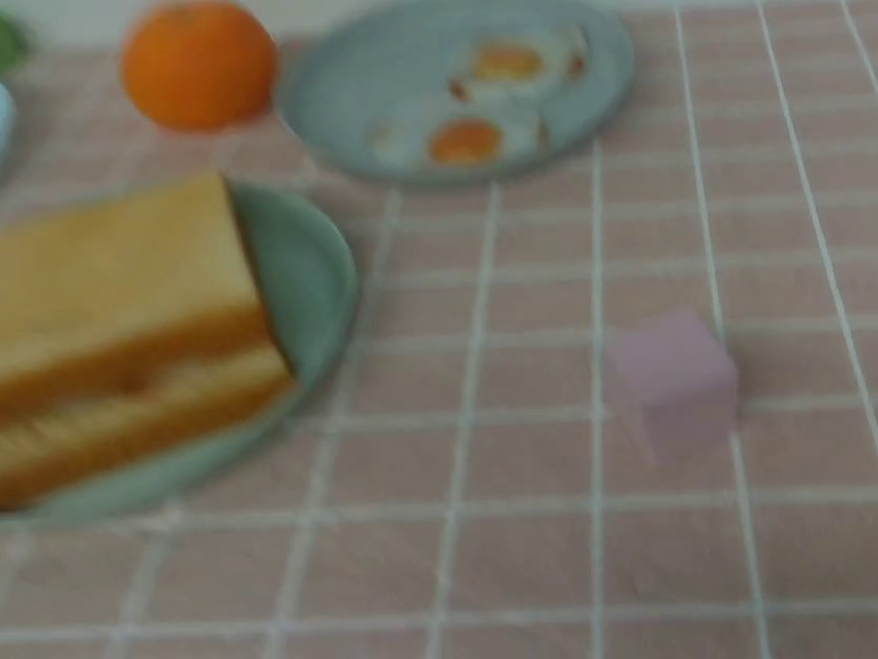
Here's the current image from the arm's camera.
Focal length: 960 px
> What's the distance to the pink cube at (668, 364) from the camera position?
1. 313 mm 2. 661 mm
1. 313 mm
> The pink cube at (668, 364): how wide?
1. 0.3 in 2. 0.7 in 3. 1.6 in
3. 1.6 in
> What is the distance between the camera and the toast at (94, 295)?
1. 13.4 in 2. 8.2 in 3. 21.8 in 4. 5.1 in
1. 13.4 in
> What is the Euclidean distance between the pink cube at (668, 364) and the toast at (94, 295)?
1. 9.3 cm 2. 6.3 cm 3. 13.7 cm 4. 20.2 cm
4. 20.2 cm
